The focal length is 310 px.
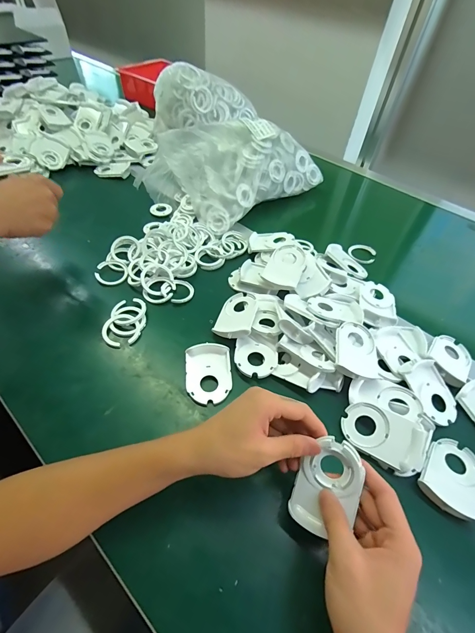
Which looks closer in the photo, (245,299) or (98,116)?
(245,299)

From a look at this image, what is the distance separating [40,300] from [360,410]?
1.742ft

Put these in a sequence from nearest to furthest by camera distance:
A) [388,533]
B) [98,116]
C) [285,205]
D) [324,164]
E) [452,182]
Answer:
[388,533]
[285,205]
[98,116]
[324,164]
[452,182]

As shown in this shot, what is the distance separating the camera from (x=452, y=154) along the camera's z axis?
1958 millimetres

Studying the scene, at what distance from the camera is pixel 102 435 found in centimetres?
35.7

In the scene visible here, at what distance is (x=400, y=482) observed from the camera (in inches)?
13.74

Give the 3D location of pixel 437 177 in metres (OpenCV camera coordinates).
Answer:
(1.307, -0.911, 2.054)

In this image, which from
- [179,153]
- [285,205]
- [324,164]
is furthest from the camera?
[324,164]

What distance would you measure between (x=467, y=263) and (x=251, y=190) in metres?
2.186

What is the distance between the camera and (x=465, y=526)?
321 millimetres

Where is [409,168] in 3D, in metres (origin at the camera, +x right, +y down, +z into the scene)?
(1.161, -0.997, 2.117)

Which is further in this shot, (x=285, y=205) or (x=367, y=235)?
(x=367, y=235)

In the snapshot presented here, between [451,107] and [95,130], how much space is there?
2.067 m

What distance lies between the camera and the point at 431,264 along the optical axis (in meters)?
2.346

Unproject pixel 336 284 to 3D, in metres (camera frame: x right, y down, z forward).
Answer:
(0.165, -0.053, 0.522)

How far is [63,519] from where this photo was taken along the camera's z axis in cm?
26.2

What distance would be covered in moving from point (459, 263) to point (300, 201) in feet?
6.619

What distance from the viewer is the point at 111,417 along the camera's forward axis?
374 millimetres

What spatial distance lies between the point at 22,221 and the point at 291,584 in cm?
46.9

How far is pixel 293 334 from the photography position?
428 millimetres

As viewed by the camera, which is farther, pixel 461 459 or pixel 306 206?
pixel 306 206

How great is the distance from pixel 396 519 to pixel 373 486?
0.028 metres

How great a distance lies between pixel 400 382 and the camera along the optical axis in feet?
1.347
